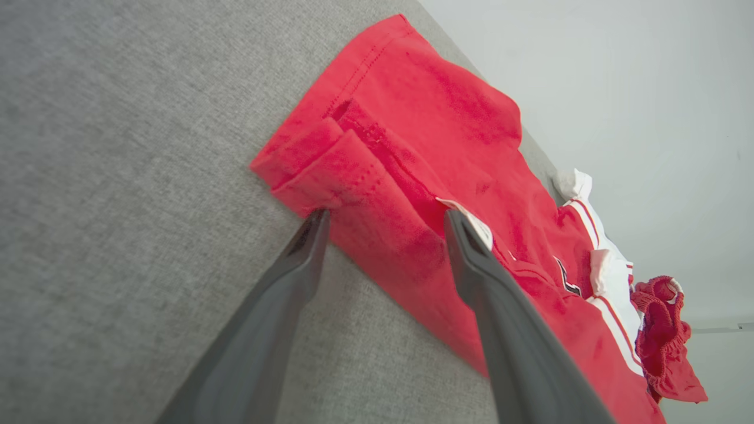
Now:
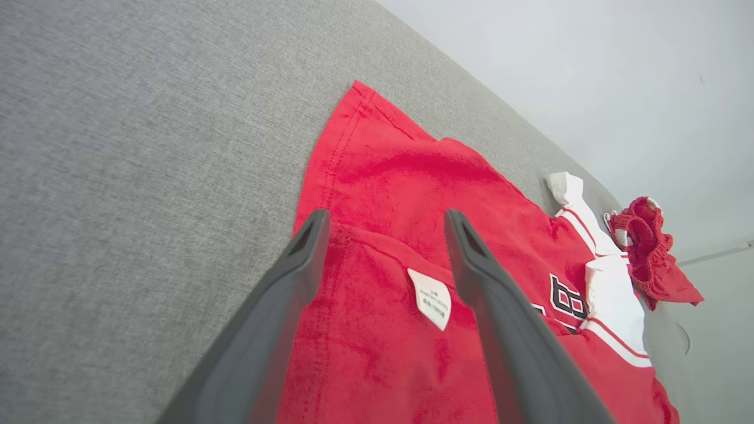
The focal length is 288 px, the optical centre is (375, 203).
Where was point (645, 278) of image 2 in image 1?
[657, 372]
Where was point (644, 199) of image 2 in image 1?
[667, 279]
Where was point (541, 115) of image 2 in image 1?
[564, 160]
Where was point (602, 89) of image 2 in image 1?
[635, 145]
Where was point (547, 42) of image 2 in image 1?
[590, 83]
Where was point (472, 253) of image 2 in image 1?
on the gripper
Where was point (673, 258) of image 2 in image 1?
[685, 350]
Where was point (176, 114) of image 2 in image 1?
[65, 101]
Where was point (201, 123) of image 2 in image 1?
[106, 122]
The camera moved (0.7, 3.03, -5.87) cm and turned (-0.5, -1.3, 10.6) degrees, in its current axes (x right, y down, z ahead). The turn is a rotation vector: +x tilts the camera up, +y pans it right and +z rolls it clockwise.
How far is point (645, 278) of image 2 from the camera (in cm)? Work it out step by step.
Match in image 1: (657, 372)
Lens distortion: too large to triangulate
Depth: about 36.8 cm
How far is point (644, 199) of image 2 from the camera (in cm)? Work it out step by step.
Match in image 1: (667, 279)
Lens distortion: too large to triangulate
Depth: about 41.0 cm
